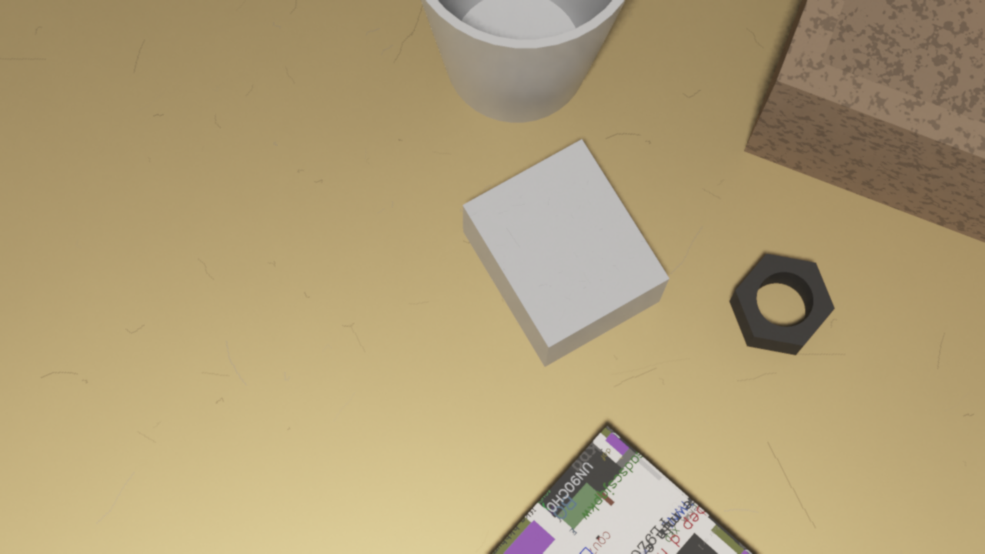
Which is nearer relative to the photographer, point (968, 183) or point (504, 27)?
point (968, 183)

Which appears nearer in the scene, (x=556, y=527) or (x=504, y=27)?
(x=556, y=527)

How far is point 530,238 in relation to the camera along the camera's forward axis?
630 mm

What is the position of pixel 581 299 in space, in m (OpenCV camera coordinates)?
(0.032, 0.008, 0.624)

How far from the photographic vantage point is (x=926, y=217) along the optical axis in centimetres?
66.6

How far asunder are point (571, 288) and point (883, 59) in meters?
0.163

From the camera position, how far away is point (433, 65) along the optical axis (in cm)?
68.3

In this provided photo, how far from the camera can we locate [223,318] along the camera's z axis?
0.656m

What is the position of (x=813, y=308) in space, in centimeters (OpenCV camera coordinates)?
(11.7, 1.2, 64.2)

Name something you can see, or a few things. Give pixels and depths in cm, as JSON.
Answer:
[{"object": "nut", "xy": [794, 278], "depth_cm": 65.1}]

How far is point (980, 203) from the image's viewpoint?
0.634 m

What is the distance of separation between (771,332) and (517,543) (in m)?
0.122

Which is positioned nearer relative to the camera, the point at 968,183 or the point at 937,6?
the point at 968,183

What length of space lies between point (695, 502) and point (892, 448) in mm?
76

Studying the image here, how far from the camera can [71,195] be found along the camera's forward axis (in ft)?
2.190

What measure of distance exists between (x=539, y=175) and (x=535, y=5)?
0.085 metres

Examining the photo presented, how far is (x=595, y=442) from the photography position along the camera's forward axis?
62.2 cm

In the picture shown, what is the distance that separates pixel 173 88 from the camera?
679 millimetres
